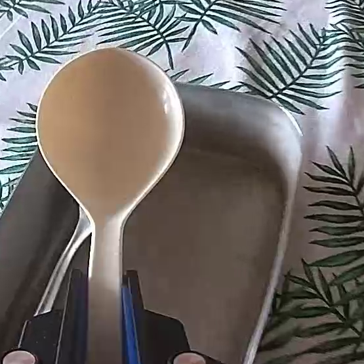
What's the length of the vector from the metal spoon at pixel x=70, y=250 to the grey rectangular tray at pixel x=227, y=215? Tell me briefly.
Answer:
About 8.6cm, straight-line.
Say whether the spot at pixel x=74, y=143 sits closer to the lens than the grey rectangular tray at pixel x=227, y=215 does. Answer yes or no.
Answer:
Yes.
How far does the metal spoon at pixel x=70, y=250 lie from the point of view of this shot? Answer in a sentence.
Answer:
That's 20.5cm.
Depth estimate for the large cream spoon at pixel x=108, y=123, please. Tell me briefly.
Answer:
Estimated at 14.5cm.
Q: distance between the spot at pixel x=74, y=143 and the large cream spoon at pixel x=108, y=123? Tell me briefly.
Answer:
Looks like 1.5cm.
